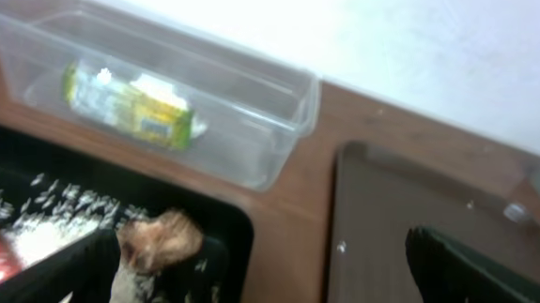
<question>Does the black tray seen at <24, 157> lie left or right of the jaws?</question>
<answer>Left</answer>
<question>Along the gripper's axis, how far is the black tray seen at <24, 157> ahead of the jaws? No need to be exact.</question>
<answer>About 149 mm</answer>
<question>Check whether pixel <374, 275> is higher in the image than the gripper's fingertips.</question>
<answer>No</answer>
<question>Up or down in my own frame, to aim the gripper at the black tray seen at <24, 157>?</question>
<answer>Down</answer>
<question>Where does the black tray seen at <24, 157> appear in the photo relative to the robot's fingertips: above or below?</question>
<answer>Above</answer>
